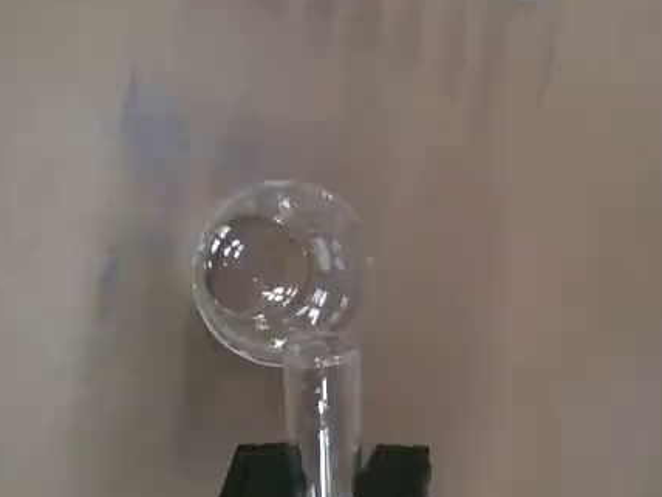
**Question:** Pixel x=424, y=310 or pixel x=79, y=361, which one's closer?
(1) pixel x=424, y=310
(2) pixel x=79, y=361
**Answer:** (2)

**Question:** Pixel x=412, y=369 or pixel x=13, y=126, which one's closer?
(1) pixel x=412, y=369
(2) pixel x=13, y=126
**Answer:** (2)

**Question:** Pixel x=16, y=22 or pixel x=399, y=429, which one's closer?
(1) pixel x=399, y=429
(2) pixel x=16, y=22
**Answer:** (2)

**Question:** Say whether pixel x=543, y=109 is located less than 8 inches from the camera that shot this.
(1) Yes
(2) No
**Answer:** (2)

